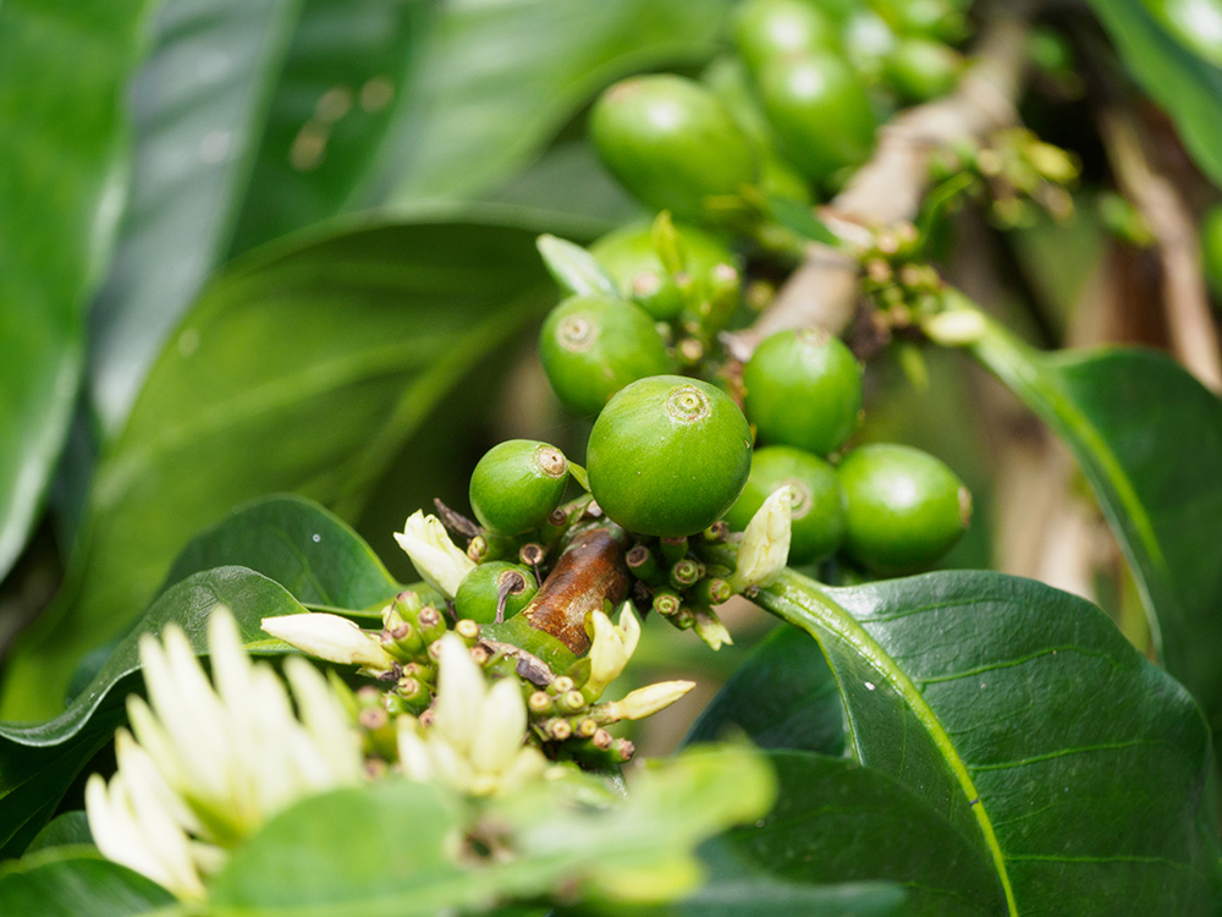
Could you estimate how far the glossy green leaf at (x=293, y=553) is from the camera? Answer in inches.
5.9 in
The large green coffee berry at (x=669, y=456) to the coffee cherry cluster at (x=851, y=489), how far? Answer in inches.
1.3 in
Before I do anything, I need to know how wide the large green coffee berry at (x=669, y=456) is. Answer in inches.
0.5 in
Please report the distance between the lens and the coffee cherry cluster at (x=851, y=489). Answer in inches.
6.1 in
the depth at the large green coffee berry at (x=669, y=456)? Answer in inches.
5.0 in
